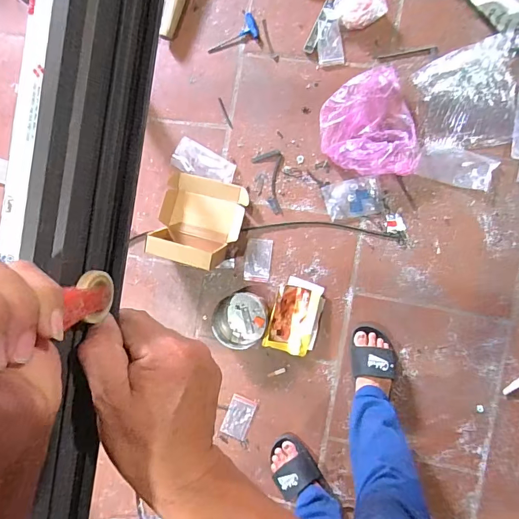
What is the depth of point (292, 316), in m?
1.08
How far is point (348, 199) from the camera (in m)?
1.06
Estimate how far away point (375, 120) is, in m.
1.02
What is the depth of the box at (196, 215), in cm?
108.4
